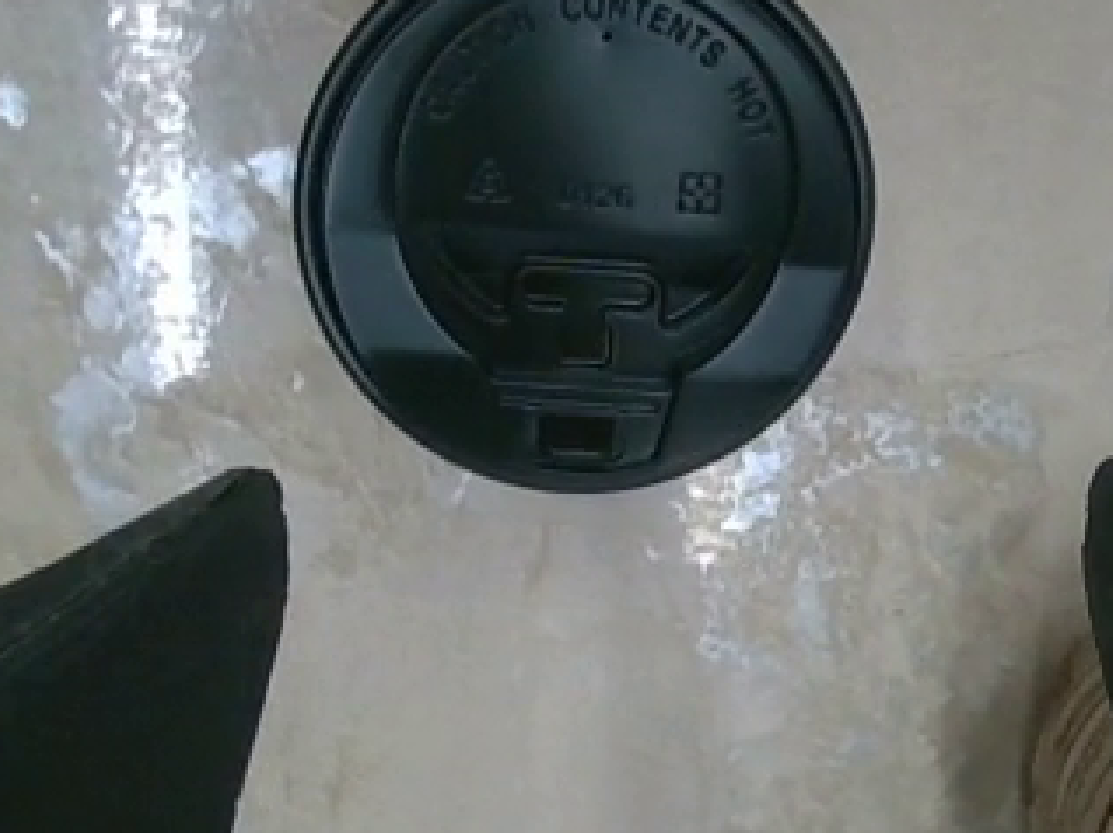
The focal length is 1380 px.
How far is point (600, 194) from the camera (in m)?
0.203
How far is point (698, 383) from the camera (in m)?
0.207
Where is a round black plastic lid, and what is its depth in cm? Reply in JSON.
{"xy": [586, 173], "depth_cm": 20.2}
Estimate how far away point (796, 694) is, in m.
0.335
